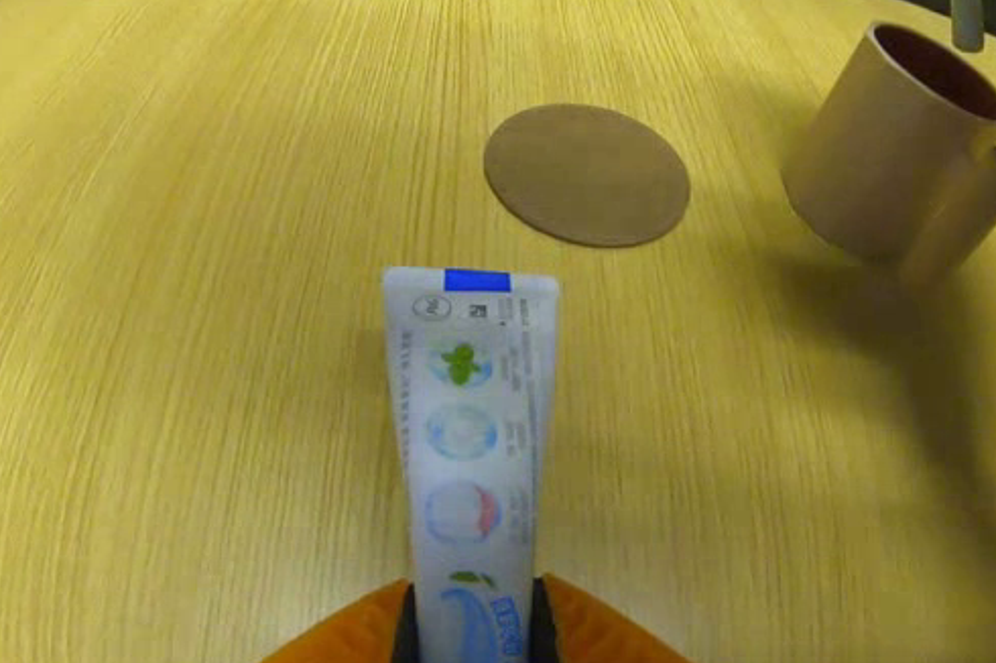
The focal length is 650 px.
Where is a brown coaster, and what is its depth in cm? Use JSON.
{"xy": [584, 169], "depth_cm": 28.6}
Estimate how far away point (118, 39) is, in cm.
32.2
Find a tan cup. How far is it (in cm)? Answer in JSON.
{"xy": [901, 175], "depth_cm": 23.4}
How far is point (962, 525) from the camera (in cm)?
20.9
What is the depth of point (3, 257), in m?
0.23
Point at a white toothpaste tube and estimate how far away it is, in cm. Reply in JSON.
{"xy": [466, 318], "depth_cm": 13.3}
